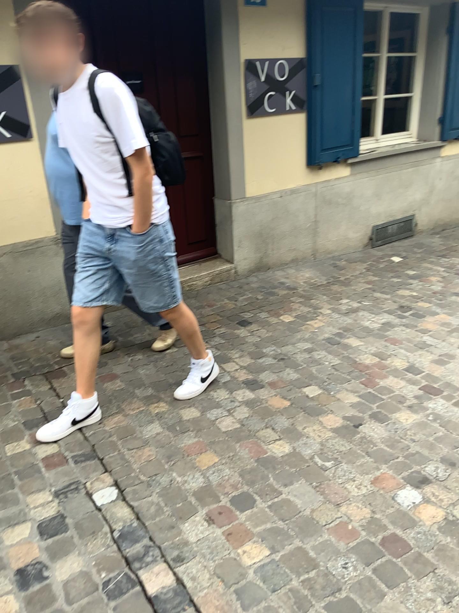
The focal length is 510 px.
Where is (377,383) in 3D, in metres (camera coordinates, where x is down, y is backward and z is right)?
(0.43, -2.63, 0.77)

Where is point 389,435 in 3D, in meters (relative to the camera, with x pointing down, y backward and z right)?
(0.59, -2.20, 0.70)

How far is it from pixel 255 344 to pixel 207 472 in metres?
1.17

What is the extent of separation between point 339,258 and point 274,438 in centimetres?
280

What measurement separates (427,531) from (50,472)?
1396mm

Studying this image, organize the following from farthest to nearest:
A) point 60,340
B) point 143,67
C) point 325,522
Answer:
point 143,67 > point 60,340 > point 325,522

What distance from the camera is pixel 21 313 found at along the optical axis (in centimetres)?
313

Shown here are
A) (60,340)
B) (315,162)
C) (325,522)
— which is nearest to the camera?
(325,522)

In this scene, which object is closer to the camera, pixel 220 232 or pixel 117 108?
pixel 117 108

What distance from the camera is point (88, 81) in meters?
1.77

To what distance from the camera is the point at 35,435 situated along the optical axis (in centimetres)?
217

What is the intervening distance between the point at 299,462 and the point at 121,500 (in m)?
0.71

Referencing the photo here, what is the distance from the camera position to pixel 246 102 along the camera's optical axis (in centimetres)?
374

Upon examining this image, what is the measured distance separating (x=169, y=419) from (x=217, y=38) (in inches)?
107

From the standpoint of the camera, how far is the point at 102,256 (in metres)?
2.06

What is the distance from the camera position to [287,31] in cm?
370

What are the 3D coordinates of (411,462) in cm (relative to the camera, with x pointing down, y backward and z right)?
(65, -204, 73)

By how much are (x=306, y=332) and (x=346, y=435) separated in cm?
107

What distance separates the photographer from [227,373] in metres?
2.73

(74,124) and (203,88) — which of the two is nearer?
(74,124)

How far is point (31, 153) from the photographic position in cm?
279

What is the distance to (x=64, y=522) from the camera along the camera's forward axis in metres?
1.75
